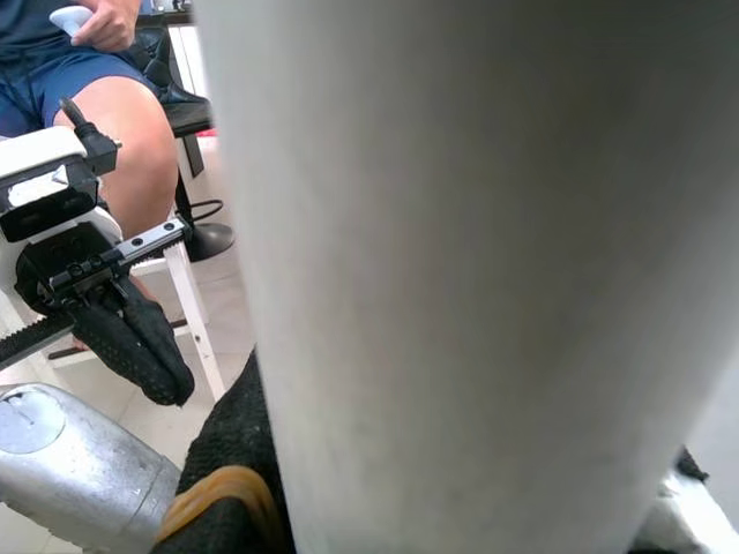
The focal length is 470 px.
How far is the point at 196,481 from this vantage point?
6.3 cm

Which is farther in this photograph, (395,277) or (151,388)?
(151,388)

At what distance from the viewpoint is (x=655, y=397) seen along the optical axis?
2.07 inches

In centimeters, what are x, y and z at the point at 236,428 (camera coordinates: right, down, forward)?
(-1.9, 2.3, 6.7)

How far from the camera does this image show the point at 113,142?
221 millimetres

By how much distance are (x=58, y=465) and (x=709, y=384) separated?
0.380 m

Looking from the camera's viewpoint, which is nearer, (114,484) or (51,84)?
(114,484)

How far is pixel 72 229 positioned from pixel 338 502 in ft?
0.748

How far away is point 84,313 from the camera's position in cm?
22.3

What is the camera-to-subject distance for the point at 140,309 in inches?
8.96

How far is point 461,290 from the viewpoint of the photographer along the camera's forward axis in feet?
0.154

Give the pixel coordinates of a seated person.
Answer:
(103,103)

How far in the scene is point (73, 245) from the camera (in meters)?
0.229

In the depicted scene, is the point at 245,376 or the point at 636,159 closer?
the point at 636,159

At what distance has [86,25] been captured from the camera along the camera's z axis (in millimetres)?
848

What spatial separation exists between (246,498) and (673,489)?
0.183 ft

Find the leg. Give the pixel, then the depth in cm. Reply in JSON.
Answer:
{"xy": [485, 277], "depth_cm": 4.6}

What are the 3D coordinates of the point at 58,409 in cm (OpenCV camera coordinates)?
(-22.0, 10.0, 33.4)
